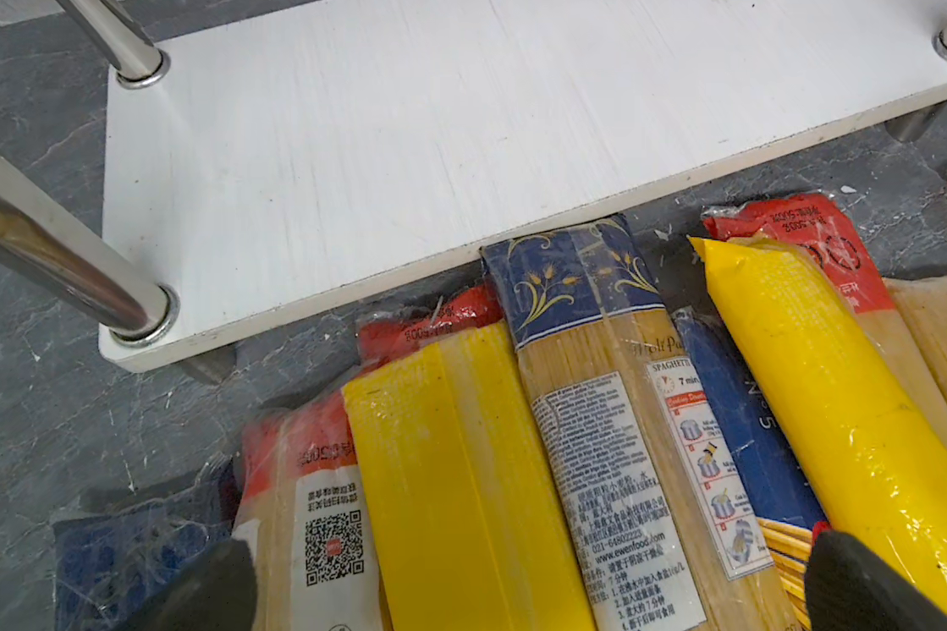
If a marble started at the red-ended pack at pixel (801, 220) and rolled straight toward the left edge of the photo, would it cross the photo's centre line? yes
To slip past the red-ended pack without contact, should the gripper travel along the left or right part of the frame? left
